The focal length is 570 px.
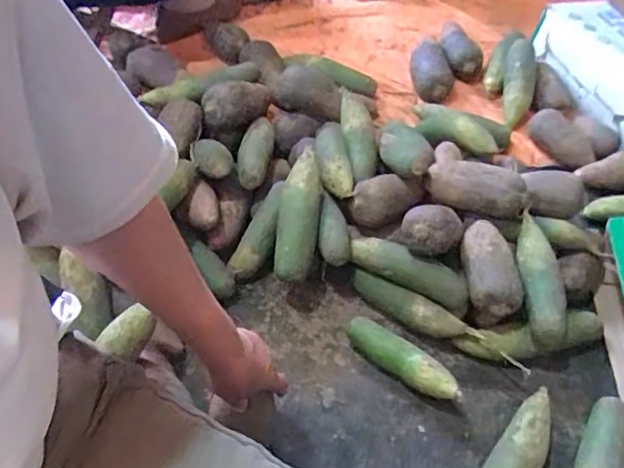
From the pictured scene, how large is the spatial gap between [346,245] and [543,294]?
0.939ft

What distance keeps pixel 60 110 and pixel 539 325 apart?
67.9cm

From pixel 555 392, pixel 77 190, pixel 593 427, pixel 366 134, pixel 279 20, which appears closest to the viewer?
pixel 77 190

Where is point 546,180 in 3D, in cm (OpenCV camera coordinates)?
(35.4, -8.1, 87.0)

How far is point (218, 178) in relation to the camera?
84.3 centimetres

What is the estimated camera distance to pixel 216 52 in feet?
3.793

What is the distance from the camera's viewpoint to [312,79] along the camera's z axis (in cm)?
101.3

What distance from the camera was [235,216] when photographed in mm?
881

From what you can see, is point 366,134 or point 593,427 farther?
point 366,134

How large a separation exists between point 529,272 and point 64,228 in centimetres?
67.8

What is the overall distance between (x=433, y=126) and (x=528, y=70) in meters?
0.256

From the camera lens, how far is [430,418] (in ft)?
2.539

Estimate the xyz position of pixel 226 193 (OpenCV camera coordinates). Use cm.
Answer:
(-13.2, -6.3, 87.9)

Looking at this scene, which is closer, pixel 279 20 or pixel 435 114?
pixel 435 114

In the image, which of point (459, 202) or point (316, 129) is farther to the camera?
point (316, 129)

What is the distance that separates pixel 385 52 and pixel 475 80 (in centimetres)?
19.5

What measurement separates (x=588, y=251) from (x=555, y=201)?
94 mm

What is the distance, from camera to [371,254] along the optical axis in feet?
2.729

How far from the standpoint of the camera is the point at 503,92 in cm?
113.5

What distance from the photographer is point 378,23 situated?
1236mm

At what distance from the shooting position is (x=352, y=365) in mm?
816

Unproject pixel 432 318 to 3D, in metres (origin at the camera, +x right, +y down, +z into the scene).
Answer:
(0.170, 0.119, 0.818)

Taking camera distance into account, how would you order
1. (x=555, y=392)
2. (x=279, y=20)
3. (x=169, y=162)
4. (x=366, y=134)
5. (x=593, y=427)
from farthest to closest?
(x=279, y=20) → (x=366, y=134) → (x=555, y=392) → (x=593, y=427) → (x=169, y=162)
